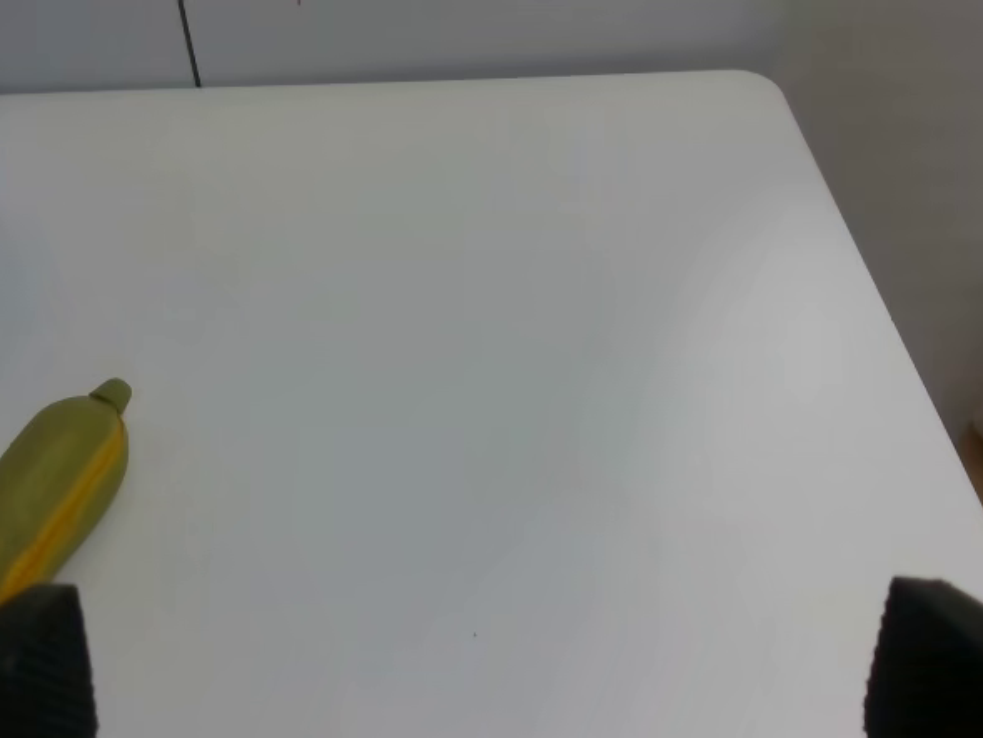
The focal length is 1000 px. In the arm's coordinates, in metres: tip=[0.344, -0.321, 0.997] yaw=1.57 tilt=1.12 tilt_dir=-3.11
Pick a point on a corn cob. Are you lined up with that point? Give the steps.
Corn cob: pixel (30, 503)
Spot straight below the gripper: below the picture
Gap right in the picture ≈ -0.192 m
Gap up in the picture ≈ 0.186 m
Picture right, in the arm's axes = (cos(yaw), sin(yaw)) = (cos(1.57), sin(1.57)) = (0.001, 1.000)
Picture up, in the arm's axes = (-sin(yaw), cos(yaw)) = (-1.000, 0.001)
Move = gap right · picture right + gap up · picture up = -0.192 · (0.001, 1.000) + 0.186 · (-1.000, 0.001) = (-0.186, -0.192) m
Target = tip + move = (0.344, -0.321) + (-0.186, -0.192) = (0.158, -0.513) m
Length of the move = √((-0.186)² + (-0.192)²) = 0.267 m
Lined up (within 0.02 m)? 0.267 ≥ 0.02, so no
